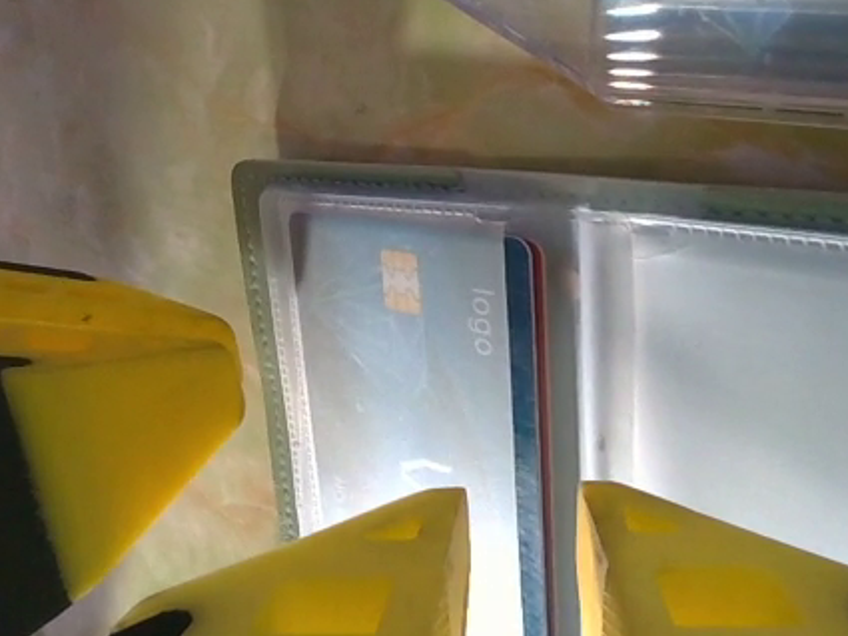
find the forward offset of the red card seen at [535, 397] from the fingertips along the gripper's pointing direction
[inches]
1.2
